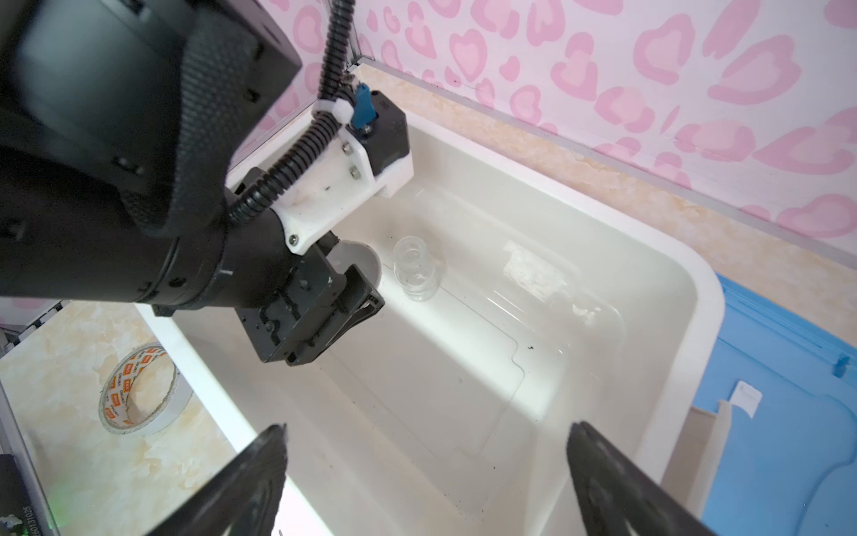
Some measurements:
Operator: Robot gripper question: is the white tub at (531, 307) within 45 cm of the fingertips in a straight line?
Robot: Yes.
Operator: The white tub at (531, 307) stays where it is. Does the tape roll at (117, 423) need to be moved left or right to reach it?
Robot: Right.
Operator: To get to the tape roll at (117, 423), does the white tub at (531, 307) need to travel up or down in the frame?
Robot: Down.
